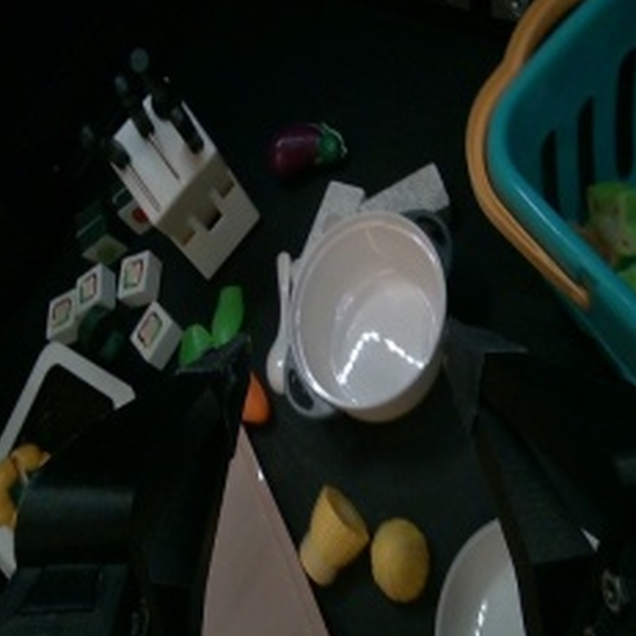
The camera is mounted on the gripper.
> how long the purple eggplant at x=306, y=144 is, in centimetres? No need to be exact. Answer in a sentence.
Taking its longest dimension, the purple eggplant at x=306, y=144 measures about 7 cm.
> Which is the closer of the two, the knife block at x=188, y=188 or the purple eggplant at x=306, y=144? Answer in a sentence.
In this photo, of the knife block at x=188, y=188 and the purple eggplant at x=306, y=144, the one closer to the camera is the knife block.
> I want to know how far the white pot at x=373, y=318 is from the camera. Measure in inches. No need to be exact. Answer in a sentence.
From where the picture was taken, the white pot at x=373, y=318 is about 14 in away.
